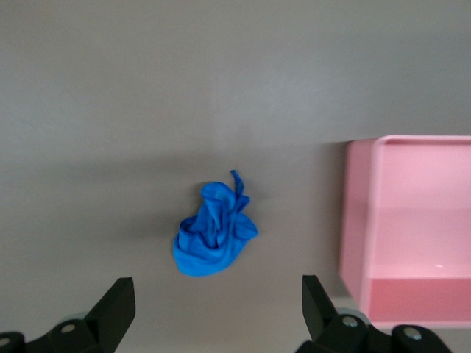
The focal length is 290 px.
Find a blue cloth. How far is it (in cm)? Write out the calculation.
Position in the image: (211, 237)
Edges: (178, 267), (244, 195)
Size in pixels = √((244 - 178)² + (267 - 195)²) = 98 px
Actual size ≈ 14.5 cm
Depth = focal length × actual size / size in pixels = 290 × 14.5 / 98 = 42.9 cm
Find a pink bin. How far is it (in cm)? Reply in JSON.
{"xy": [406, 254], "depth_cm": 43.9}
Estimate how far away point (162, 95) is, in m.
0.393
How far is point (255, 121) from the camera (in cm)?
40.2
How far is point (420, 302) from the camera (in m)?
0.398
